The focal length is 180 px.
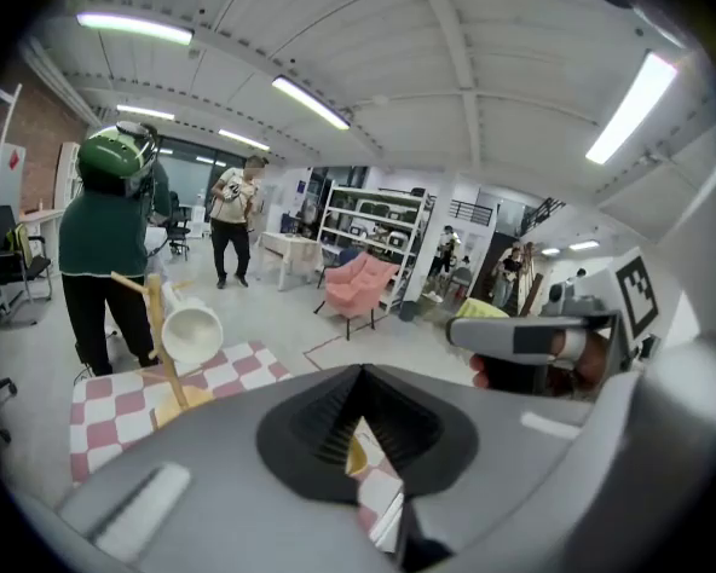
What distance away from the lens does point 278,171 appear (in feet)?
15.630

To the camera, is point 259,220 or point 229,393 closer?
point 229,393

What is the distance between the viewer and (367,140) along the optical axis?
2.718 meters

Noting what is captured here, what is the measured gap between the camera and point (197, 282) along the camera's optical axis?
2.001m

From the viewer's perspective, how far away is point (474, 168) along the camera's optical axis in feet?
7.771

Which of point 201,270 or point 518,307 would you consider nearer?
point 201,270

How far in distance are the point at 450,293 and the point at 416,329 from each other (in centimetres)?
273.3

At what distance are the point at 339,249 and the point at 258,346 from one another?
3.270 m

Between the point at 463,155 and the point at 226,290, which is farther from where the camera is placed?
the point at 463,155

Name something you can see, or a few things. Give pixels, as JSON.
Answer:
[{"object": "yellow container", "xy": [356, 453]}]

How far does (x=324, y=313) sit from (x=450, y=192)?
2845 millimetres

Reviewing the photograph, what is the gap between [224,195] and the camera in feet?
5.286

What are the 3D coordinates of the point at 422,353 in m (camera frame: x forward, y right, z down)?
(2.054, 0.771, 0.808)

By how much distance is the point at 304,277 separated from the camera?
3.409m

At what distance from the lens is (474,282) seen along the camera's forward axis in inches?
170.03

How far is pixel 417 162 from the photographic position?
2865 millimetres

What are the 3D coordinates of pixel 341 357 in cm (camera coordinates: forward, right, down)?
(164.8, -15.2, 66.6)

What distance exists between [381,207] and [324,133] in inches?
77.47
